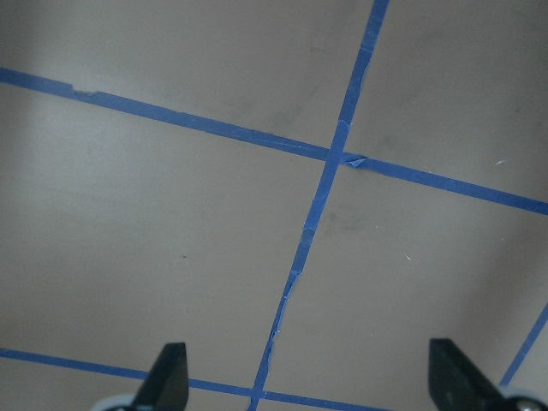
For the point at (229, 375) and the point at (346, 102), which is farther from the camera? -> the point at (229, 375)
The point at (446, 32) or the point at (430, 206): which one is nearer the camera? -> the point at (446, 32)
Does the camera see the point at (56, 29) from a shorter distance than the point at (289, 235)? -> yes
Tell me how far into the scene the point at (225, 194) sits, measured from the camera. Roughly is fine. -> 12 inches
